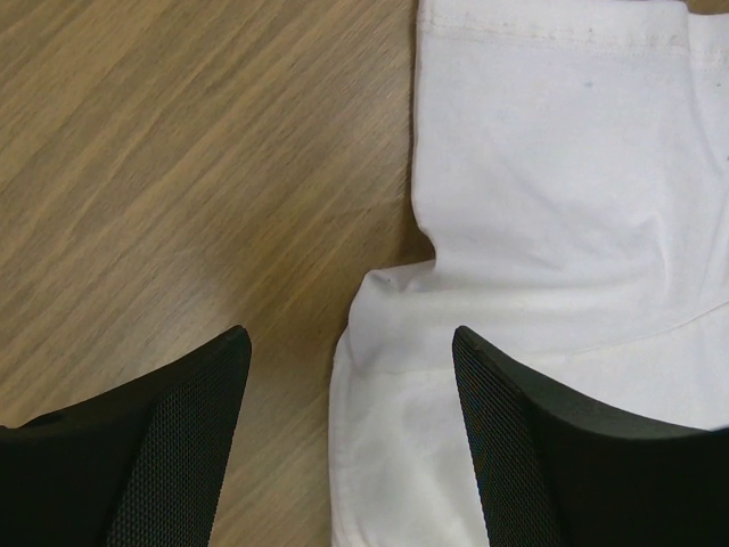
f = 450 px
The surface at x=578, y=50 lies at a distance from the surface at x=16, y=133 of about 21.7 cm.
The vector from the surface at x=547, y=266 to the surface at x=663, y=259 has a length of 5.6 cm.
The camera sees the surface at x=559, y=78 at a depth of 18.1 cm.
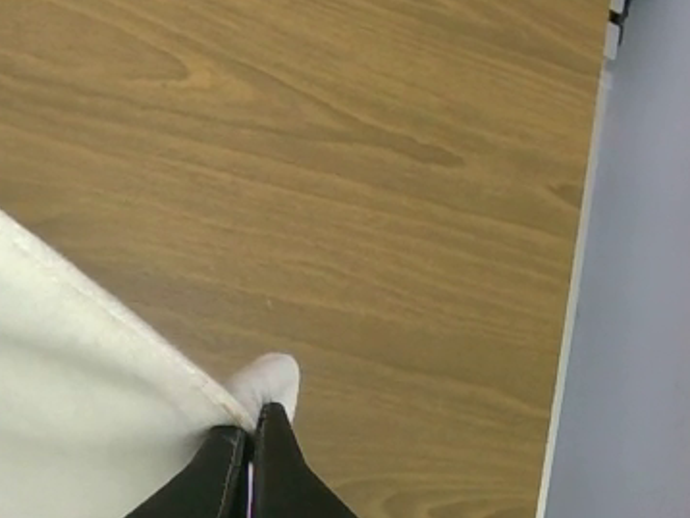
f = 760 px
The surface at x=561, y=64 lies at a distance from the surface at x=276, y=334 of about 21.3 cm.
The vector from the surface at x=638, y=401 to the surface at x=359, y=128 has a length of 19.3 cm.
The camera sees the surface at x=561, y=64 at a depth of 40.9 cm.
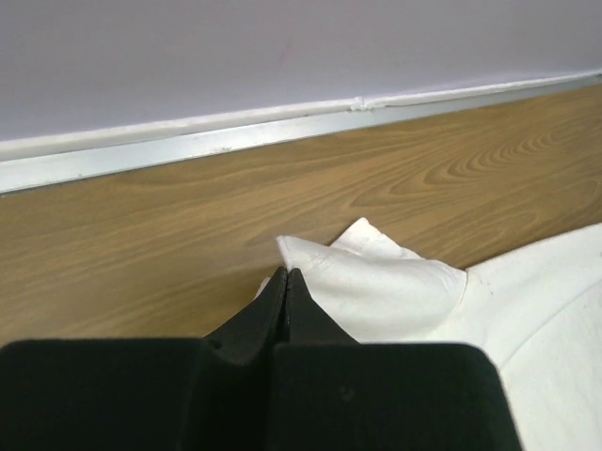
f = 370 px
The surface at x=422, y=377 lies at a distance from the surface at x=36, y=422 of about 3.2 cm.
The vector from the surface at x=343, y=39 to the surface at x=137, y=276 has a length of 21.1 cm.
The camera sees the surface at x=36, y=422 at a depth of 2.9 cm.
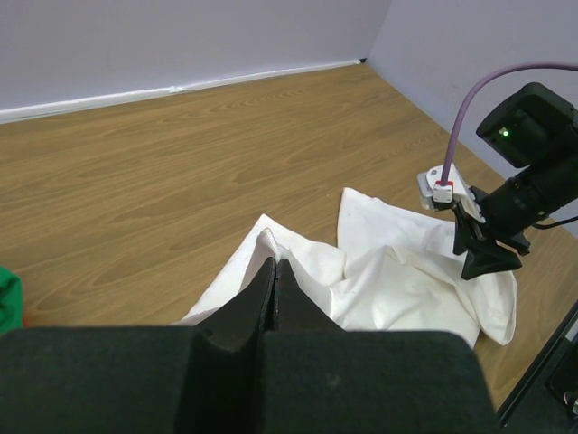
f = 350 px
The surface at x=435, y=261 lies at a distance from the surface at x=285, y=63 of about 56.3 cm.
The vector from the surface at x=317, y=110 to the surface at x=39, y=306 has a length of 58.9 cm.
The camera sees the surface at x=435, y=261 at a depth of 51.8 cm.
